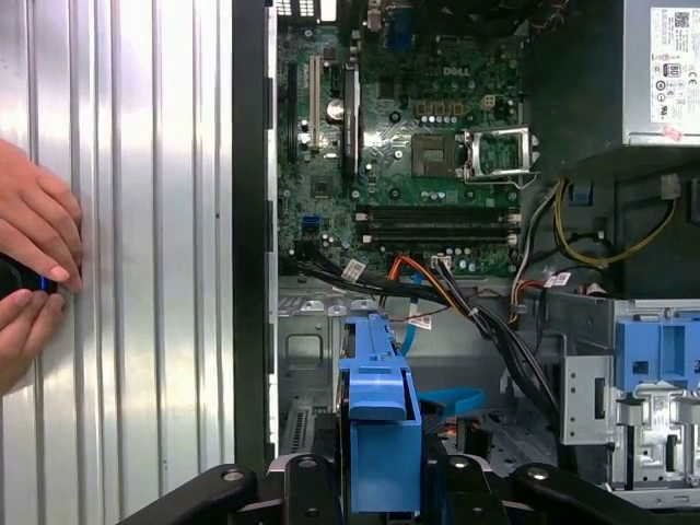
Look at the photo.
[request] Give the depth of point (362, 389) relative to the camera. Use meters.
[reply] Approximately 0.134 m
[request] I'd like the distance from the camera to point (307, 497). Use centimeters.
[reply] Approximately 9.5 cm
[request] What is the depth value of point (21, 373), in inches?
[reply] Approximately 16.0 in
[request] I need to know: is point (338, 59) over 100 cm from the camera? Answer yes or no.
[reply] No
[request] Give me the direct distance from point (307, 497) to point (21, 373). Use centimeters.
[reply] Approximately 43.4 cm
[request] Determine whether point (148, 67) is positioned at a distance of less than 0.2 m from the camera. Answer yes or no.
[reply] No
